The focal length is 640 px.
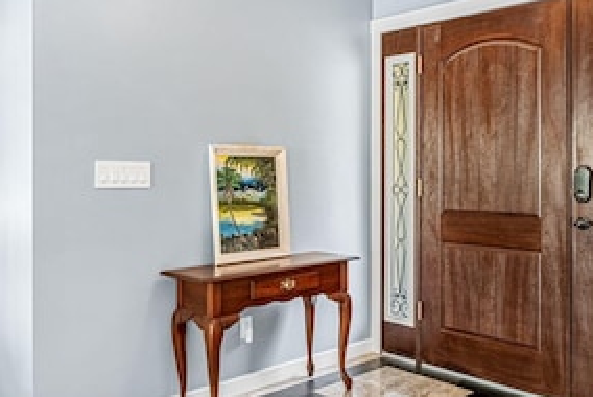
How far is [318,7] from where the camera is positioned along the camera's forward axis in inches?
150

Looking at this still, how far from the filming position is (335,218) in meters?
3.98

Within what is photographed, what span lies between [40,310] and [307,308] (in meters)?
1.43

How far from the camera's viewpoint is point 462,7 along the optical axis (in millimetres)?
3540

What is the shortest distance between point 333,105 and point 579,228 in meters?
1.61

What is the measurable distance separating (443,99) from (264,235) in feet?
4.30

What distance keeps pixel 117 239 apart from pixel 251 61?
1.20 m

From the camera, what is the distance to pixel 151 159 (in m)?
3.12

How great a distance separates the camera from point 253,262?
3.40m

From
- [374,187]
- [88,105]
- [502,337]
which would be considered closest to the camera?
[88,105]

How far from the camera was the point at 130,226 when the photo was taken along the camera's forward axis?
306 centimetres

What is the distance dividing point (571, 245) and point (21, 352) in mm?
2598

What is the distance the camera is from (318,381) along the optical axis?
146 inches

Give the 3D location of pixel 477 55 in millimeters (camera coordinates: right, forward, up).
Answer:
(1017, 3490, 805)

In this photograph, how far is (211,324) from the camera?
9.50ft

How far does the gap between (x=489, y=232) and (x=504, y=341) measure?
59cm

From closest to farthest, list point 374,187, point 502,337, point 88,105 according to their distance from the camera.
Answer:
point 88,105 < point 502,337 < point 374,187

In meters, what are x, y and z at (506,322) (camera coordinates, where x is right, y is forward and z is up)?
(1.14, 3.43, -0.66)

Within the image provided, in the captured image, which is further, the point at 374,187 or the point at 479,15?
the point at 374,187

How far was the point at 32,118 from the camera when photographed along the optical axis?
9.00 ft

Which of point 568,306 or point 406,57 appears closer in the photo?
point 568,306

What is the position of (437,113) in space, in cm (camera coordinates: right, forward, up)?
(84, 374, 51)
